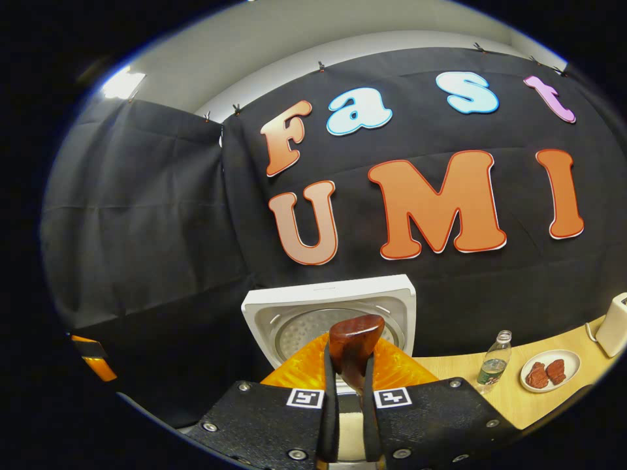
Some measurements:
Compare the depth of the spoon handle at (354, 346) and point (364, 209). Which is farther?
Point (364, 209).
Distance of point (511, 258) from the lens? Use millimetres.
352 millimetres.
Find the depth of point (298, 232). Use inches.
29.9 inches.
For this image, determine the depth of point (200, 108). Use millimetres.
1077 millimetres.
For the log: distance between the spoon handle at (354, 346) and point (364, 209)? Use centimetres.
53.4 centimetres.
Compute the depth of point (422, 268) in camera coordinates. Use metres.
0.500 metres.
